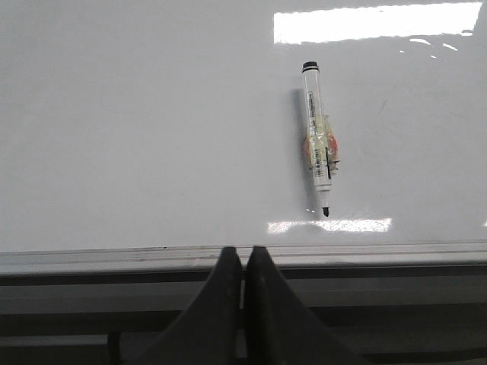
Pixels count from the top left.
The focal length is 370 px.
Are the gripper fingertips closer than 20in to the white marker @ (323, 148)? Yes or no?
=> yes
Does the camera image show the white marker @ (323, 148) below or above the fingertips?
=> above
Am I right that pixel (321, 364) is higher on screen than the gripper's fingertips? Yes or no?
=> no
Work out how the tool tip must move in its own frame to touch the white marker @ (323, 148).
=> right 2.8in, down 1.0in, forward 8.2in
